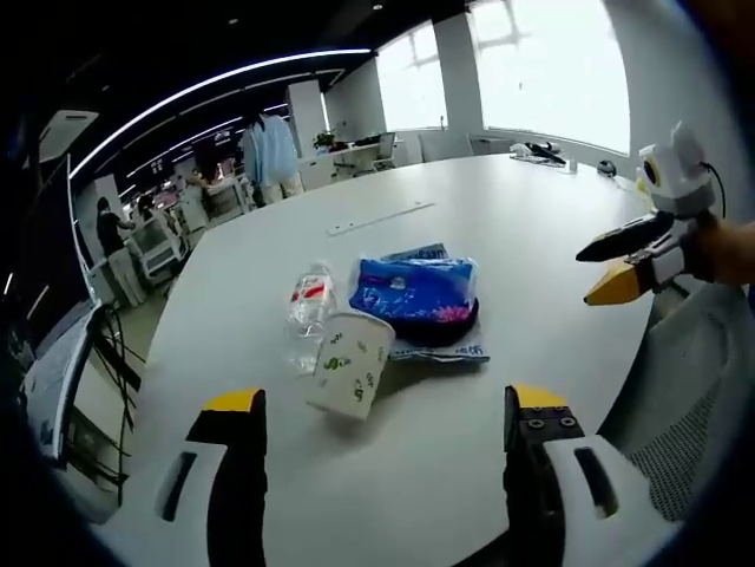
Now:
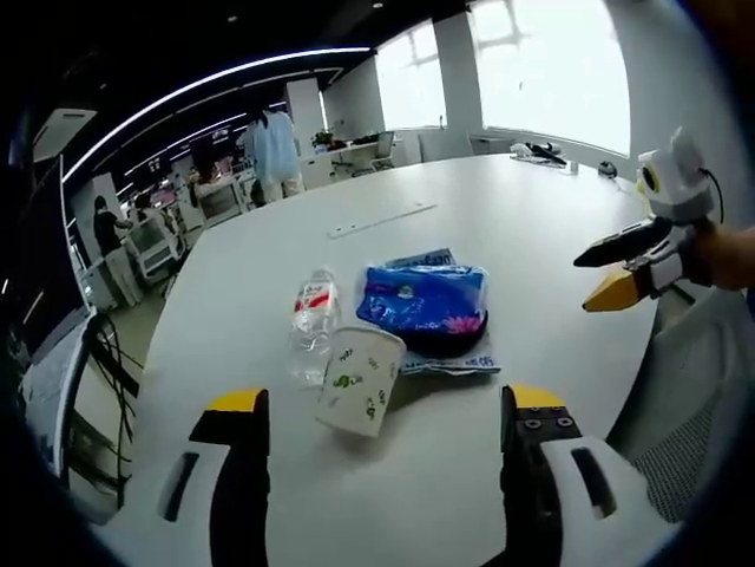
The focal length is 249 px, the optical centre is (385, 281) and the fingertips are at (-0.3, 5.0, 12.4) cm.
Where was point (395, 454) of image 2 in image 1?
[386, 438]
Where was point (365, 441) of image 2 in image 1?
[355, 425]
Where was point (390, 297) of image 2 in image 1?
[383, 288]
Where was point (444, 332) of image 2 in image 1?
[433, 321]
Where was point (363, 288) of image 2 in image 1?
[357, 279]
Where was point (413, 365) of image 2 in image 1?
[403, 352]
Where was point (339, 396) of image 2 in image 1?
[328, 378]
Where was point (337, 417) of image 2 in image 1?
[327, 398]
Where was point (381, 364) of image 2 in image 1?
[370, 348]
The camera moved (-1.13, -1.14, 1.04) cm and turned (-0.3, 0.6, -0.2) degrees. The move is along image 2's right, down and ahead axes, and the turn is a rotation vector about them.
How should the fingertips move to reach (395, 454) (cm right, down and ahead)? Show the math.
Match in image 1: (386, 438)
Lens distortion: too large to triangulate
Depth by eye ≈ 17.3 cm
Right of the camera ≈ 0.9 cm
Down from the camera ≈ 14.6 cm
From the fingertips = (right, down, depth) − fingertips = (0.9, 14.6, 17.3) − (-0.3, 5.0, 12.4) = (1.2, 9.6, 4.9) cm
Is that point where the fingertips would close? no
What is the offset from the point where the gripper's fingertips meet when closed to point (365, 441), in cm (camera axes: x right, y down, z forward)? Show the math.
Match in image 1: (355, 425)
Lens distortion: too large to triangulate
Depth by eye ≈ 18.7 cm
Right of the camera ≈ -1.8 cm
Down from the camera ≈ 14.2 cm
From the fingertips = (right, down, depth) − fingertips = (-1.8, 14.2, 18.7) − (-0.3, 5.0, 12.4) = (-1.5, 9.2, 6.3) cm
Is that point where the fingertips would close? no
